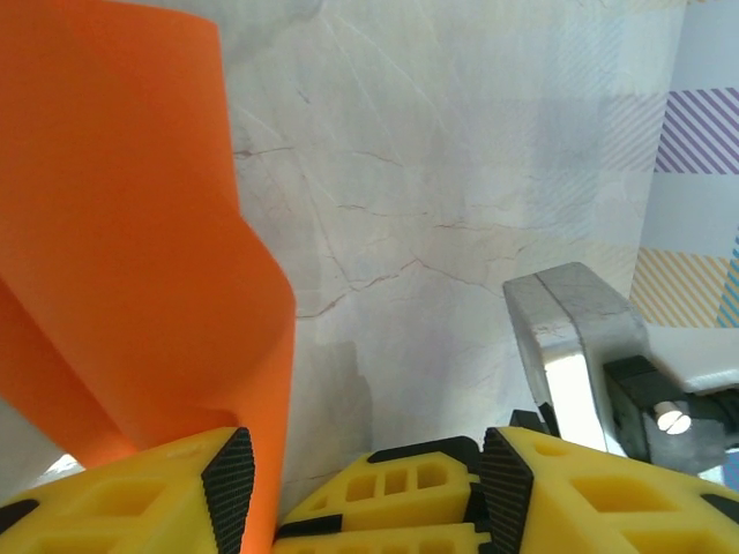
How far is the orange sheet @ <132, 260> from my fingertips? In centimetres, please. Answer in JSON.
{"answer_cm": 6.1}
